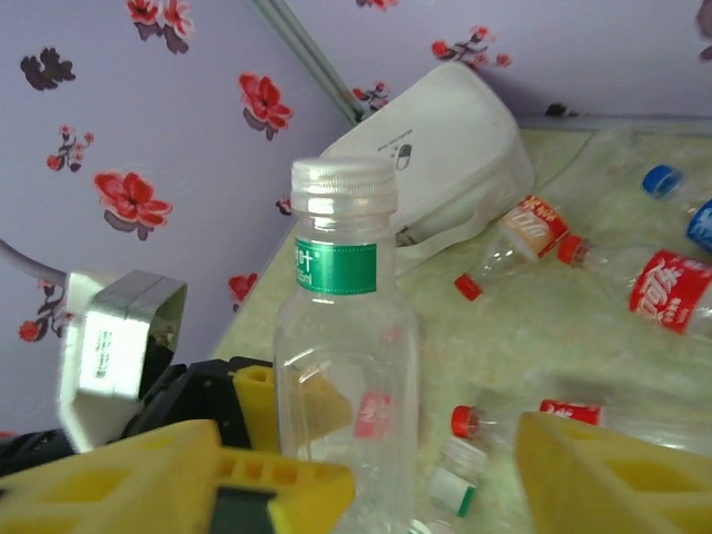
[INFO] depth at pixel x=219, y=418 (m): 0.221
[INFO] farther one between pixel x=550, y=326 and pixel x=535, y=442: pixel x=550, y=326
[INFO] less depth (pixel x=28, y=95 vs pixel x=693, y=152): pixel x=693, y=152
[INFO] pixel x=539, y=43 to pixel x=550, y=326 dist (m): 0.332
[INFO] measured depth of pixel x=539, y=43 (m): 0.508
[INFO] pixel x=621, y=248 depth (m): 0.401
